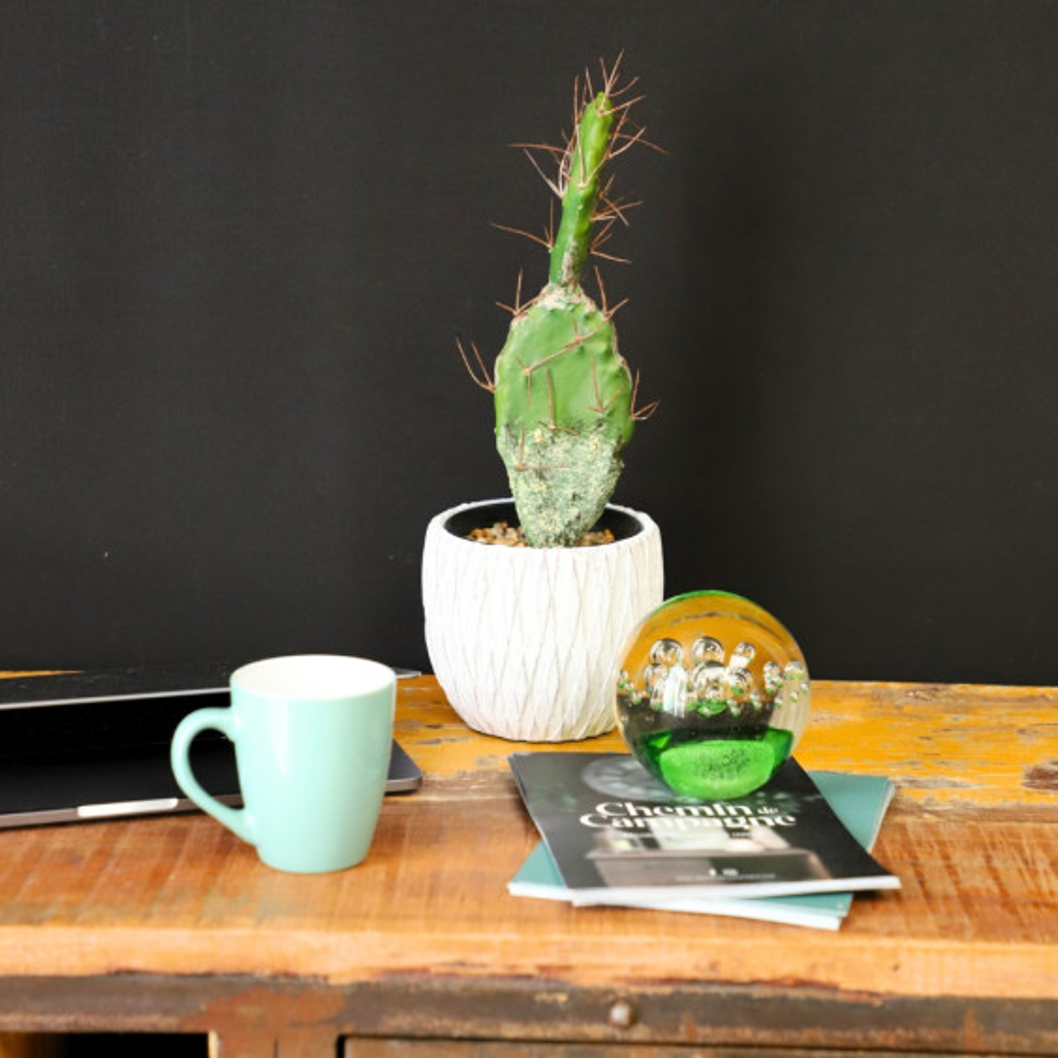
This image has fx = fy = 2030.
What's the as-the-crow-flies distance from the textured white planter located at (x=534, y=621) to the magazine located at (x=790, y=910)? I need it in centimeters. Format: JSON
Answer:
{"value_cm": 24.7}
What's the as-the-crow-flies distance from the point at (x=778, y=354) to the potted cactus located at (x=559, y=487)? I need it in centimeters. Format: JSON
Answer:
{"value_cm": 21.2}
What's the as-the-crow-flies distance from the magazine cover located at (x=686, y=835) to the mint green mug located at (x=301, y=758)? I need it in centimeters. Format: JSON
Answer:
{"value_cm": 19.0}
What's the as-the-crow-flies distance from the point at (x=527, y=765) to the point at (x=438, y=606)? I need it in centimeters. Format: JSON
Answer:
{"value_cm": 11.2}
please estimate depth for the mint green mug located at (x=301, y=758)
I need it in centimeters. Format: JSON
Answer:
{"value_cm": 95.1}
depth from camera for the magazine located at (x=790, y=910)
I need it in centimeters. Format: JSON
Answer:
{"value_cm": 91.9}
